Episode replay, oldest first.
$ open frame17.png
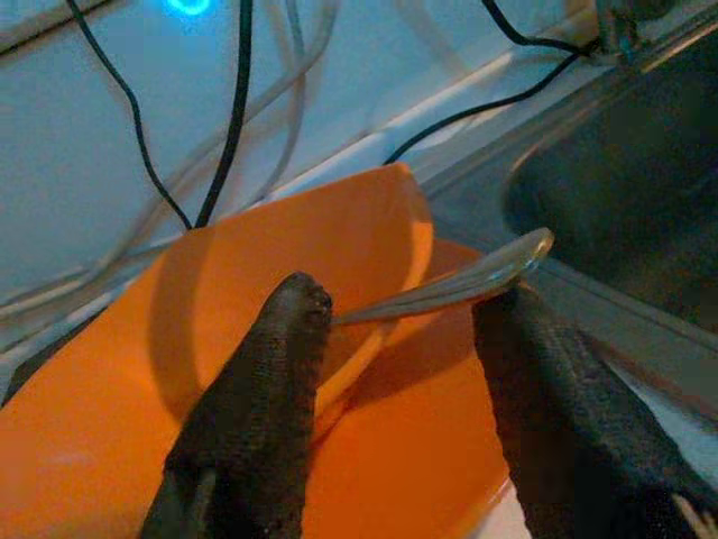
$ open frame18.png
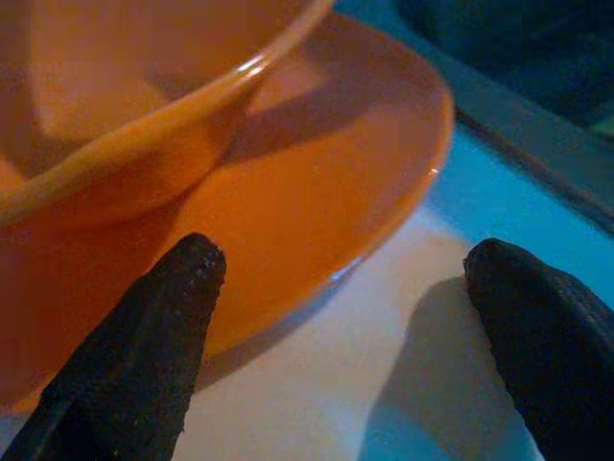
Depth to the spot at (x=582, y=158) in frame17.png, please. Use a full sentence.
The spot at (x=582, y=158) in frame17.png sits 32.7 cm from the camera.

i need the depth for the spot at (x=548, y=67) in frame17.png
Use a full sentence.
The camera sees the spot at (x=548, y=67) in frame17.png at a depth of 39.2 cm.

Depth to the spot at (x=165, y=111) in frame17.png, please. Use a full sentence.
The camera sees the spot at (x=165, y=111) in frame17.png at a depth of 30.6 cm.

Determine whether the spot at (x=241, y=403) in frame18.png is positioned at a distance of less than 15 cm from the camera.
Yes.

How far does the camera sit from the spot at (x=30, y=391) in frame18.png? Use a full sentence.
Looking through the camera, the spot at (x=30, y=391) in frame18.png is about 8.9 cm away.

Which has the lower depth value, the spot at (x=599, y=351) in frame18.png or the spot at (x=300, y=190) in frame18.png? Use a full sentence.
Of the spot at (x=599, y=351) in frame18.png and the spot at (x=300, y=190) in frame18.png, the lower depth value goes to the spot at (x=599, y=351) in frame18.png.

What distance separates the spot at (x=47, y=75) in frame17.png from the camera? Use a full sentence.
Measured from the camera, the spot at (x=47, y=75) in frame17.png is 28.2 cm away.

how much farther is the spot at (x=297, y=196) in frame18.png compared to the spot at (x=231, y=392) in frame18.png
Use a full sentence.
The difference in camera distance, the spot at (x=297, y=196) in frame18.png minus the spot at (x=231, y=392) in frame18.png, is 2.7 cm.

